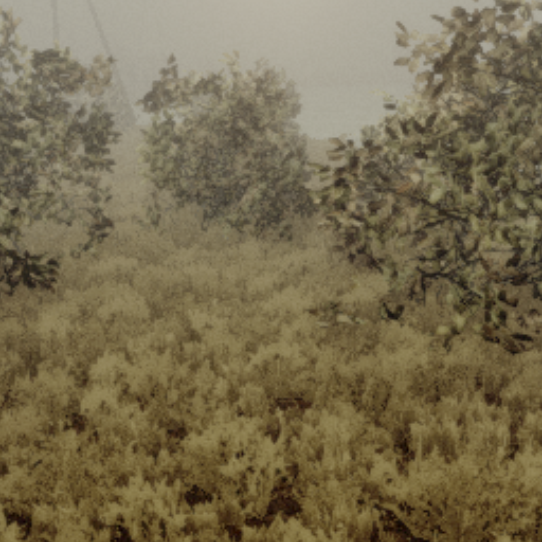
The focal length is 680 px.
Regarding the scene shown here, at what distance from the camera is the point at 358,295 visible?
8296 millimetres

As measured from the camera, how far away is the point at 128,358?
25.7 ft

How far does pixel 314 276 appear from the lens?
31.7 ft

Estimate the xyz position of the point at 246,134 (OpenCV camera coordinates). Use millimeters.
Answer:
(-369, -2068, 10181)

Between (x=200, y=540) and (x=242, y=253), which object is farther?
(x=242, y=253)

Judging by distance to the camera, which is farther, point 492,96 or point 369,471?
point 492,96

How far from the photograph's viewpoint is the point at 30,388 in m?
6.39

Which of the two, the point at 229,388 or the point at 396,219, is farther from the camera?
the point at 396,219

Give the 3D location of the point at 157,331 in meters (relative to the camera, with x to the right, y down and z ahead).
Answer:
(-1.28, 0.67, 7.65)

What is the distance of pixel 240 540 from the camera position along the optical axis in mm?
5000

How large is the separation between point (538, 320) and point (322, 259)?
3.40 metres

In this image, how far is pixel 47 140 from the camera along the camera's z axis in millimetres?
9701

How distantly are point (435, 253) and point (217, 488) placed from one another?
358 centimetres

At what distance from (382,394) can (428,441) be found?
0.61m

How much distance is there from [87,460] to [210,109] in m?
7.03

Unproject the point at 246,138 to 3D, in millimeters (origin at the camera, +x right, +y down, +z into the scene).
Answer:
(-371, -2014, 10236)

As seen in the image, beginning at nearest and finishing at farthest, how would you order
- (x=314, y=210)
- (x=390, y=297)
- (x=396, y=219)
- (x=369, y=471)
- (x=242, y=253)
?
(x=369, y=471), (x=396, y=219), (x=390, y=297), (x=242, y=253), (x=314, y=210)

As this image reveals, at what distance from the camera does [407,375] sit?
6228 mm

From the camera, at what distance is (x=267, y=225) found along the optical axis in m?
11.6

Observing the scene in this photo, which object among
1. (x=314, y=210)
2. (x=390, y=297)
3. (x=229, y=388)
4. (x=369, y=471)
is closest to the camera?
(x=369, y=471)

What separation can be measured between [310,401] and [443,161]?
299 cm

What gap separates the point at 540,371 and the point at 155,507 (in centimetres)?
401

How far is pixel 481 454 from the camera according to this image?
18.4 feet
